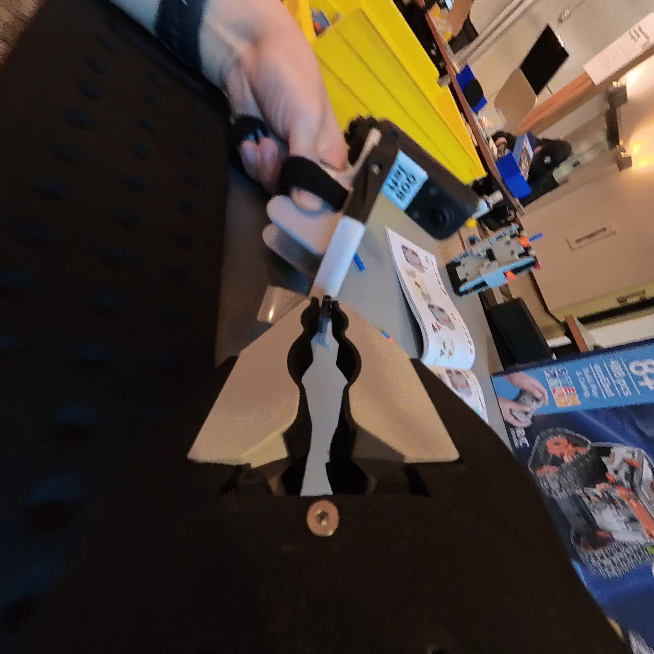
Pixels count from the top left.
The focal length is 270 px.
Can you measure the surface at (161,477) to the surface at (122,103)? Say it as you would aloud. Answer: one hundred eighty-two millimetres
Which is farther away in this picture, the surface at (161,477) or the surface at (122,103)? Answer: the surface at (122,103)
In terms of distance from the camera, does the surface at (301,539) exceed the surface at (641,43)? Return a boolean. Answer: false
